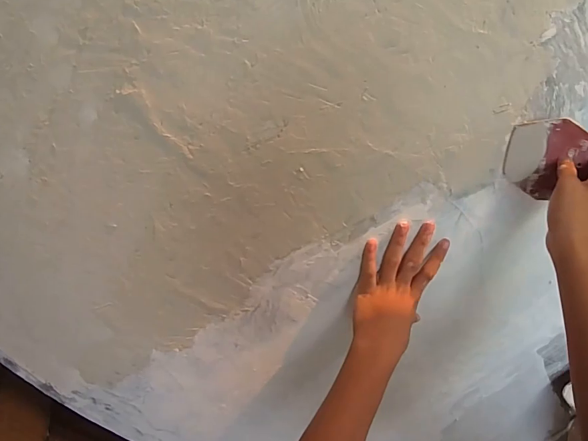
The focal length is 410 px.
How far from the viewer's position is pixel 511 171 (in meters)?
0.41

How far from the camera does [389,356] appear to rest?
1.341 ft

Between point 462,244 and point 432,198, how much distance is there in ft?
0.28

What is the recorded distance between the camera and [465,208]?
0.43 meters

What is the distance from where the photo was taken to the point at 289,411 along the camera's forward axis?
61.2 centimetres

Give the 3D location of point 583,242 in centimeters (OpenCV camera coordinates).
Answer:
(27.1, 2.3, 31.8)

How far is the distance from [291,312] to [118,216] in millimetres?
231

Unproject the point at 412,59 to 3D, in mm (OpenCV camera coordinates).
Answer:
(101, -145, 335)

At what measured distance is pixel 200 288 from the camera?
0.45 m

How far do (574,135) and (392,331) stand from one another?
0.958ft

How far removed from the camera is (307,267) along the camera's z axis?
0.45m

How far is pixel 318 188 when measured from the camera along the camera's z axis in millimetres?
398

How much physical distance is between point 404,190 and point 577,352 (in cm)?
24.3

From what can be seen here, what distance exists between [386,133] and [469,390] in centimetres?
56.1

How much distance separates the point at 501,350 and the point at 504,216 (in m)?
0.31

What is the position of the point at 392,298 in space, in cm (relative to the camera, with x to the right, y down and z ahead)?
(10.8, 8.7, 44.4)

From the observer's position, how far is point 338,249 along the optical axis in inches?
17.50

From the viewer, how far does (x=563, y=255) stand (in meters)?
0.33
